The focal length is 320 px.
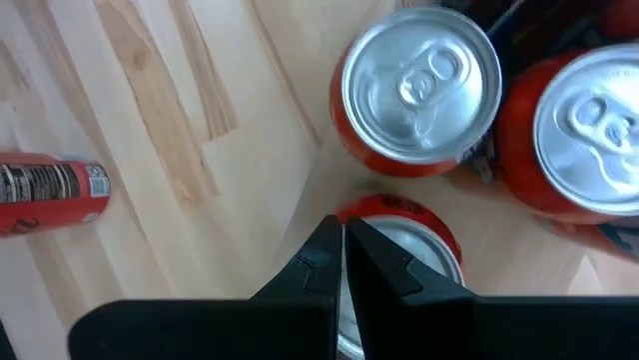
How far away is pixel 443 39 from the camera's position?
4.40 inches

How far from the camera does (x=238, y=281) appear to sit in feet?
0.981

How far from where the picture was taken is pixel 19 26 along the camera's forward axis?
0.322 m

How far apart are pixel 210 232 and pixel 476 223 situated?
225 mm

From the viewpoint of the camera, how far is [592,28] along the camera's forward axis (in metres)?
0.119

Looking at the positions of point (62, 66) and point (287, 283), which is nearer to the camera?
point (287, 283)

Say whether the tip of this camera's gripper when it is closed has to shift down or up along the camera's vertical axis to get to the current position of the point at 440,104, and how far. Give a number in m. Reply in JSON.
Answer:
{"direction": "up", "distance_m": 0.044}

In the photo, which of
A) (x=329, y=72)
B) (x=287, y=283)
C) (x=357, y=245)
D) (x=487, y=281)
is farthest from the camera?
(x=329, y=72)

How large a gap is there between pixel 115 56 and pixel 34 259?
8.71 inches

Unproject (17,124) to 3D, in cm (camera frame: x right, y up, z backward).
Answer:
(-30.3, 5.5, -32.5)

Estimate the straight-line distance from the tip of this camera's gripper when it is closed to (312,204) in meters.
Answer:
0.178

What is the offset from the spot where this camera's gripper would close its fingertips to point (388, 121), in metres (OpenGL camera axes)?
(0.015, 0.039, -0.007)

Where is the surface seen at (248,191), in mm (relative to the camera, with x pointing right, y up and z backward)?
(-62, -12, -295)

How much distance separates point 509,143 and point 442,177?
117 mm

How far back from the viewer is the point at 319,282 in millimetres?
63

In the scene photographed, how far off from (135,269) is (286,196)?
166mm

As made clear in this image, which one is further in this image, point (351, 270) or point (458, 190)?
point (458, 190)

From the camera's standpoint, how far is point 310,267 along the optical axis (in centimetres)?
6.9

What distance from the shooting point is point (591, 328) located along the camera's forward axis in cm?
3.5

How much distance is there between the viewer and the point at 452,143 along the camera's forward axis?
11.4 cm

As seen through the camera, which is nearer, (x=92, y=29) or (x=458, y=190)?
(x=458, y=190)

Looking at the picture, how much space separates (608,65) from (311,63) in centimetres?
21.5

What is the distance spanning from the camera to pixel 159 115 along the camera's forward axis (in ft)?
1.000

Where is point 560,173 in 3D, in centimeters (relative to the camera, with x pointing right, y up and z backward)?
(8.3, 0.2, -10.9)

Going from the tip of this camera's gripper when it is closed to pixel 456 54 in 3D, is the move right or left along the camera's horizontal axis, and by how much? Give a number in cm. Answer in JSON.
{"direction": "right", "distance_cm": 3.8}

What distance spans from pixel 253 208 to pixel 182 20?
0.613ft

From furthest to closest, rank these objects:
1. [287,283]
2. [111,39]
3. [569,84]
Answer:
[111,39] > [569,84] > [287,283]
